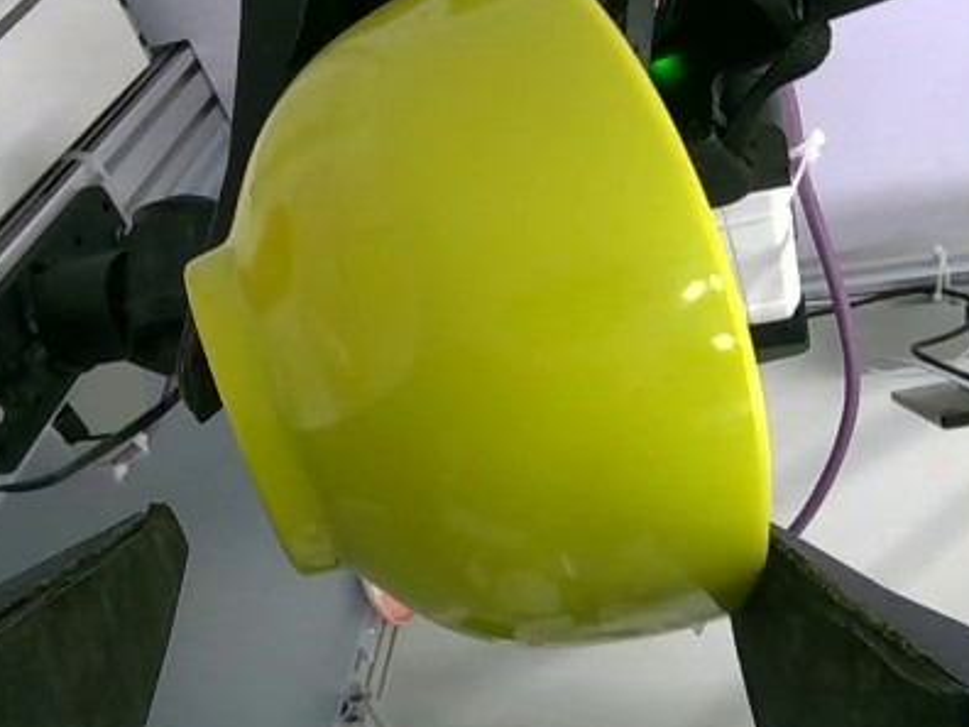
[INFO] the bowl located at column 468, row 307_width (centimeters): 6.5
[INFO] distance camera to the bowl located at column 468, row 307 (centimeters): 10.8
